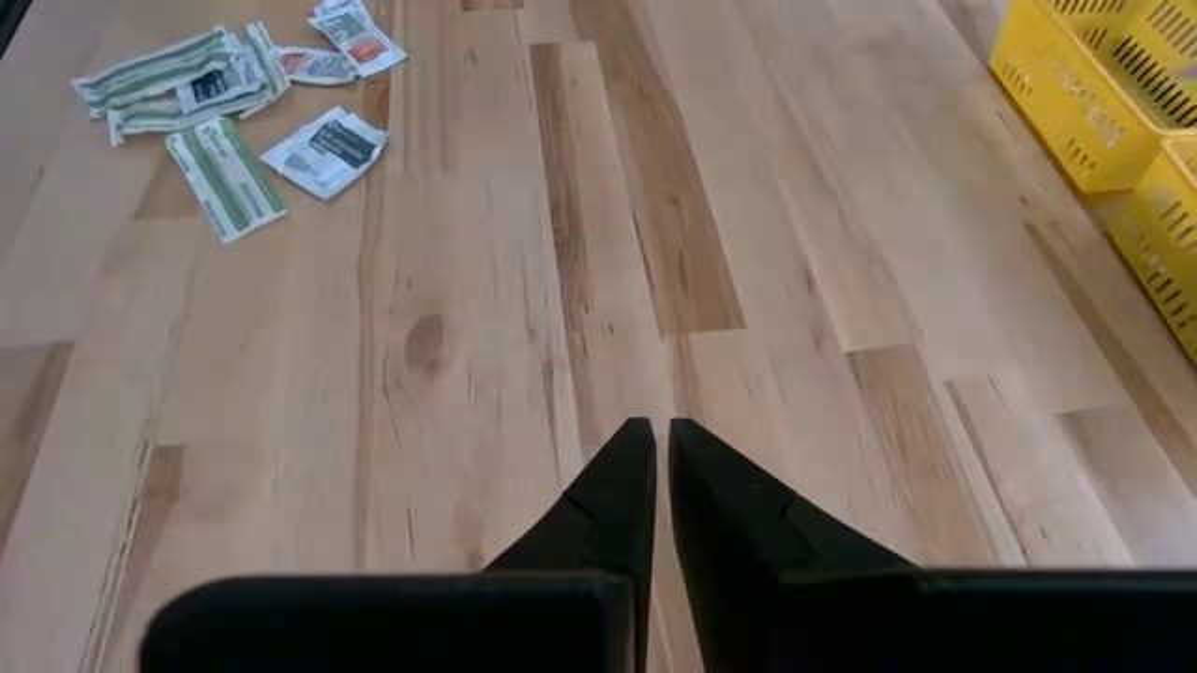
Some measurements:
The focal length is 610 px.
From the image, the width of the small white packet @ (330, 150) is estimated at 52 mm.
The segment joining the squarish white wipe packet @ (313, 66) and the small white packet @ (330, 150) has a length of 75 mm.
